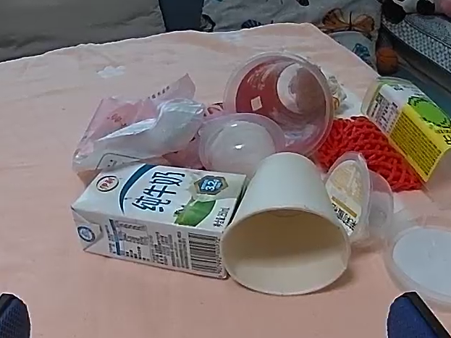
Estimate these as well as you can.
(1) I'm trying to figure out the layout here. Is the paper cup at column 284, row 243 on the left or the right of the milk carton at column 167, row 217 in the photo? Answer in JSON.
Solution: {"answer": "right"}
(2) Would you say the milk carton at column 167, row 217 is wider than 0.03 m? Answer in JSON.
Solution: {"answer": true}
